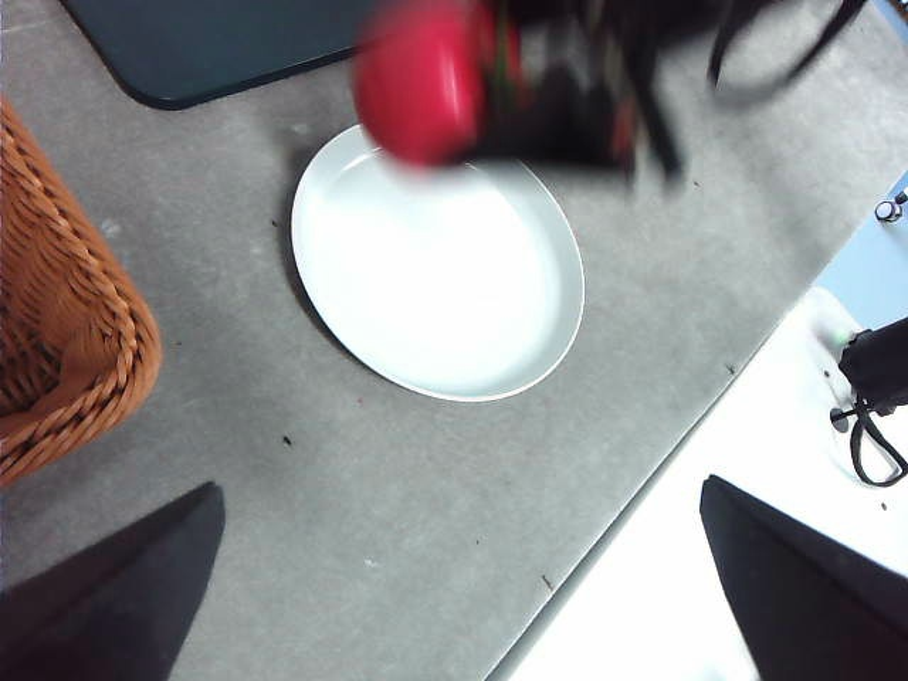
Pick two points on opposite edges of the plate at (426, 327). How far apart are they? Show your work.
True size ≈ 18.4 cm
Opposite edges: (291, 235), (582, 308)
Size in the image = √((582 - 291)² + (308 - 235)²) = 300 px
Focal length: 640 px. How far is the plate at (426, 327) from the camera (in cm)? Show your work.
Depth = focal length × true size / size in the image = 640 × 18.4 / 300 = 39.3 cm
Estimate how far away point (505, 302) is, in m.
0.406
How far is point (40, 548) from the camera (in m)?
0.265
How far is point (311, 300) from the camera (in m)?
0.339
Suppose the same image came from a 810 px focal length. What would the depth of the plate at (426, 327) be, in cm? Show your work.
Depth = focal length × true size / size in the image = 810 × 18.4 / 300 = 49.7 cm
